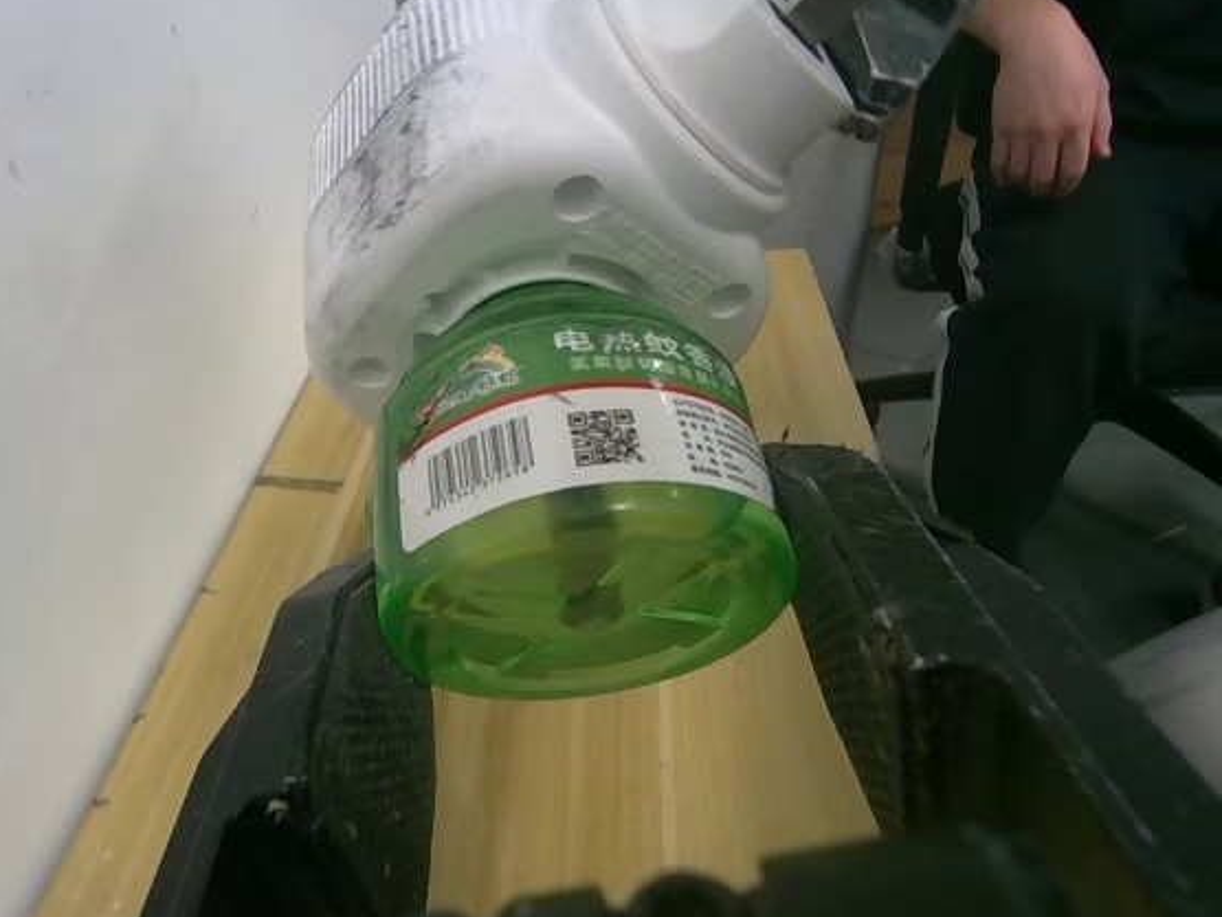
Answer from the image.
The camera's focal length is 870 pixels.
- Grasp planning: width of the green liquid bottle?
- 3.7 cm
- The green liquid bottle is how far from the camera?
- 7.5 cm
